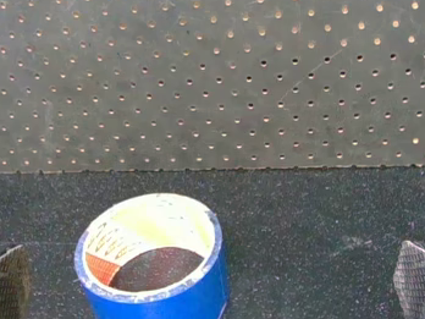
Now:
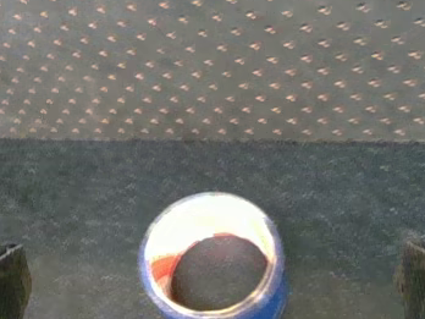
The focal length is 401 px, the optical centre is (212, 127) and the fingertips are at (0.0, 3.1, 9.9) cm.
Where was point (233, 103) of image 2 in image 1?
[183, 127]
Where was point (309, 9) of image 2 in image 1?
[247, 30]
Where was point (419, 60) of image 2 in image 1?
[348, 82]
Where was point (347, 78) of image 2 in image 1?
[287, 100]
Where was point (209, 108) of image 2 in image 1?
[160, 133]
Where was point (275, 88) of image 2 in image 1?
[222, 111]
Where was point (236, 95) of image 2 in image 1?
[186, 119]
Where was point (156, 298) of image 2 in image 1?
[91, 282]
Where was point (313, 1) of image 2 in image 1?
[250, 23]
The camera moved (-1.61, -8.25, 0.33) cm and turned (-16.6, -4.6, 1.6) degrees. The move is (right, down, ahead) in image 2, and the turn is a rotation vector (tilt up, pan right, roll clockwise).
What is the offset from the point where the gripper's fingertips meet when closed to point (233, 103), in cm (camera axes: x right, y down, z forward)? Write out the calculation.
Match in image 1: (183, 127)
Lens distortion: small
With the camera's turn undone = (183, 127) rotated by (16.6, 4.6, -1.6) degrees = (213, 8)
Parallax in y = 8 - 103 = -95 px
Pixels from centre = 8 - 127 = -119 px
Depth = (focal length * move down - pixels from centre * move ahead) / parallax = (401 * (-8.25) - (-119) * 0.33) / (-95) = (-3308.25 - (-39.27)) / (-95) = -3268.98 / (-95) = 34.4 cm
Right of the camera = (x - centre x) * depth / focal length = (233 - 212) * 34.4 / 401 = 1.8 cm
Down from the camera = (y - centre y) * depth / focal length = (103 - 127) * 34.4 / 401 = -2.1 cm
Offset = (right, down, depth) - fingertips = (1.8, -2.1, 34.4) - (0.0, 3.1, 9.9) = (1.8, -5.2, 24.5) cm
Between the fingers? no
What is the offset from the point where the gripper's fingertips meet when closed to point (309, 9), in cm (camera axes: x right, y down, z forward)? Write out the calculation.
Match in image 1: (247, 30)
Lens distortion: small
With the camera's turn undone = (247, 30) rotated by (16.6, 4.6, -1.6) degrees = (282, -110)
Parallax in y = -110 - 9 = -119 px
Pixels from centre = -110 - 127 = -237 px
Depth = (focal length * move down - pixels from centre * move ahead) / parallax = (401 * (-8.25) - (-237) * 0.33) / (-119) = (-3308.25 - (-78.21)) / (-119) = -3230.04 / (-119) = 27.1 cm
Right of the camera = (x - centre x) * depth / focal length = (309 - 212) * 27.1 / 401 = 6.6 cm
Down from the camera = (y - centre y) * depth / focal length = (9 - 127) * 27.1 / 401 = -8.0 cm
Offset = (right, down, depth) - fingertips = (6.6, -8.0, 27.1) - (0.0, 3.1, 9.9) = (6.6, -11.1, 17.2) cm
Between the fingers? no
